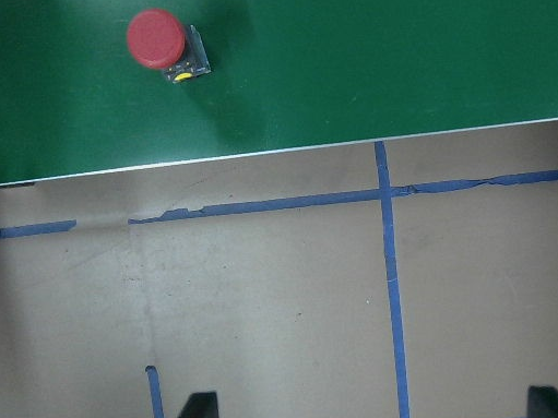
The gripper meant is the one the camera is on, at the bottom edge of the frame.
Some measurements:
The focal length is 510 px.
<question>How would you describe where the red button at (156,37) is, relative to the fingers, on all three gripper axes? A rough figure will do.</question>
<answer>5 inches left, 6 inches up, 8 inches forward</answer>
